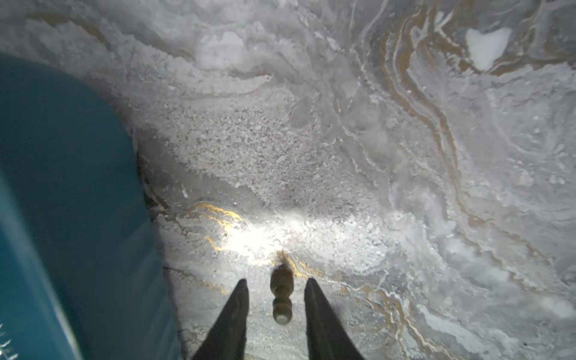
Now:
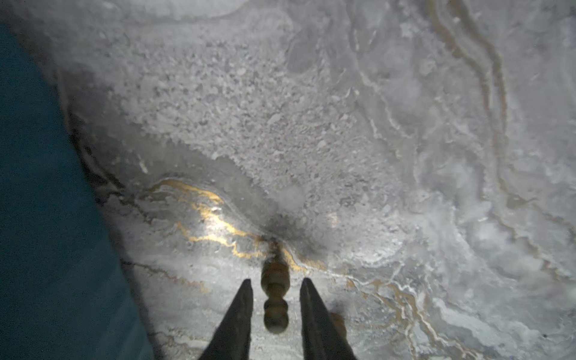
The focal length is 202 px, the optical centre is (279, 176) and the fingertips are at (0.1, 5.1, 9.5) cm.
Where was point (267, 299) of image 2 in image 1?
[275, 298]
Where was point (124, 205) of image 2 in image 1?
[168, 221]
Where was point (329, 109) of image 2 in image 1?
[321, 152]
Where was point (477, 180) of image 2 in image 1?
[441, 204]
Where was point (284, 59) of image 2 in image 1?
[288, 119]
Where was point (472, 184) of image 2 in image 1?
[437, 207]
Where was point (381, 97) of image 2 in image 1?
[359, 143]
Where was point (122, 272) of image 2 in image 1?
[162, 274]
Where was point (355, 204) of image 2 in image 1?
[344, 222]
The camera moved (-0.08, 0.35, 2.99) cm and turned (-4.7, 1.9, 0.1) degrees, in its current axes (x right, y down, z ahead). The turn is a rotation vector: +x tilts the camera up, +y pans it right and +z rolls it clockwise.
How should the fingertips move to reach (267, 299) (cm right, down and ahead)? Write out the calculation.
In image 1: (275, 298)
Lens distortion: small, but non-square pixels can throw off triangulation
Depth ≈ 9.0 cm
Right of the camera ≈ -0.5 cm
Down from the camera ≈ 5.2 cm
Offset = (right, down, depth) - fingertips = (-0.5, 5.2, 9.0) - (0.1, 5.1, 9.5) = (-0.6, 0.1, -0.5) cm
Would closing now pinch that exact spot? yes
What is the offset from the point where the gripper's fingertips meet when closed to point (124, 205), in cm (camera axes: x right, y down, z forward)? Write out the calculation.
In image 1: (168, 221)
Lens distortion: small
Without the rotation = (168, 221) rotated by (4.7, -1.9, -0.1) degrees = (161, 205)
Disparity in x = 161 - 124 = 37 px
Pixels from centre = 161 - 279 = -118 px
Depth = (focal length · move right - pixels from centre · move ahead) / disparity = (202 · (-0.08) - (-118) · 2.99) / 37 = (-16.16 - (-352.82)) / 37 = 336.66 / 37 = 9.1 cm
Right of the camera = (x - centre x) · depth / focal length = (124 - 279) · 9.1 / 202 = -7.0 cm
Down from the camera = (y - centre y) · depth / focal length = (205 - 176) · 9.1 / 202 = 1.3 cm
Offset = (right, down, depth) - fingertips = (-7.0, 1.3, 9.1) - (0.1, 5.1, 9.5) = (-7.1, -3.8, -0.4) cm
Would closing now pinch that exact spot? no
